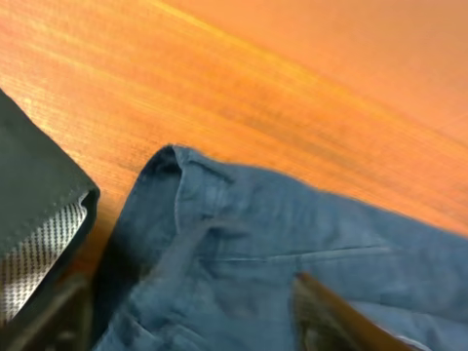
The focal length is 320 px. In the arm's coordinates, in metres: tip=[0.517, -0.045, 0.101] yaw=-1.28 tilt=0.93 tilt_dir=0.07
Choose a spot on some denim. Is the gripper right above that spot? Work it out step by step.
Denim: pixel (226, 227)
Going straight down, the gripper lands at: (141, 305)
Error right in the picture ≈ 0.057 m
Error up in the picture ≈ 0.053 m
Picture right, in the arm's axes = (cos(yaw), sin(yaw)) = (cos(-1.28), sin(-1.28)) = (0.287, -0.958)
Picture up, in the arm's axes = (-sin(yaw), cos(yaw)) = (0.958, 0.287)
Move = error right * picture right + error up * picture up = 0.057 * (0.287, -0.958) + 0.053 * (0.958, 0.287) = (0.067, -0.039) m
Goal = tip + move = (0.517, -0.045) + (0.067, -0.039) = (0.584, -0.084) m
Length of the move = sqrt(0.067^2 + (-0.039)^2) = 0.078 m
Lined up (within 0.02 m)? 0.078 >= 0.02, so no
